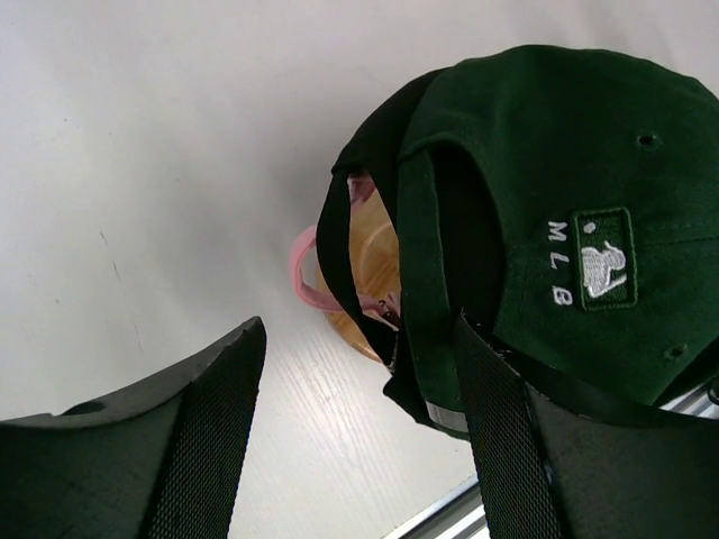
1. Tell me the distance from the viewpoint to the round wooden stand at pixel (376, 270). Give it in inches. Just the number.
14
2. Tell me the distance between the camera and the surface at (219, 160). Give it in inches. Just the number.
14
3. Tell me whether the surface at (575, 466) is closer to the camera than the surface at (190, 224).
yep
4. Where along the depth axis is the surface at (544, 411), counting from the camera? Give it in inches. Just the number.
3
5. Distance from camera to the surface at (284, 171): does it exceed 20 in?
nope
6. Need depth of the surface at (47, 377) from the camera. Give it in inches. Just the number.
12
